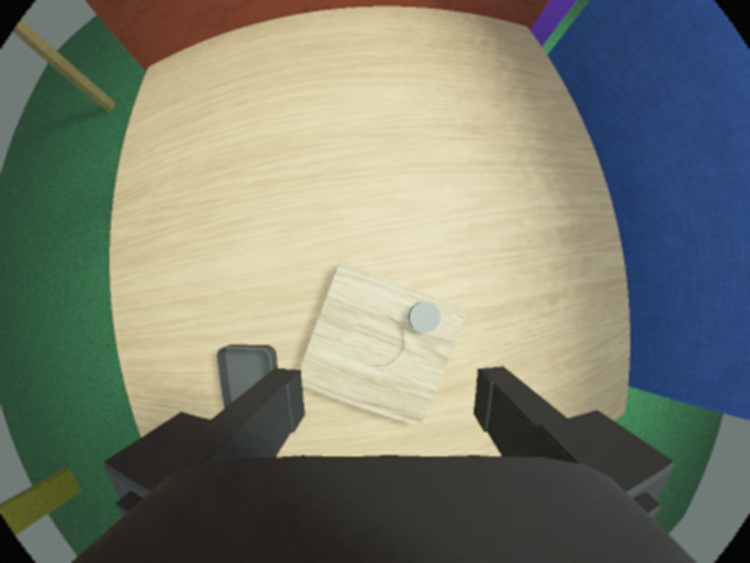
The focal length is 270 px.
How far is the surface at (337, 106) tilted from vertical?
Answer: 90 degrees
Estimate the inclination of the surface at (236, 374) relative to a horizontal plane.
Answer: 1 degree
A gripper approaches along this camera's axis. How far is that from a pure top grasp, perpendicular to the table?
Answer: 4 degrees
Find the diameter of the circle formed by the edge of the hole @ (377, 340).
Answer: 2 inches
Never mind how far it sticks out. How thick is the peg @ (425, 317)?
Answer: 1 inch
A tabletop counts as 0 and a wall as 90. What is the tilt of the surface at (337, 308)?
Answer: 0 degrees
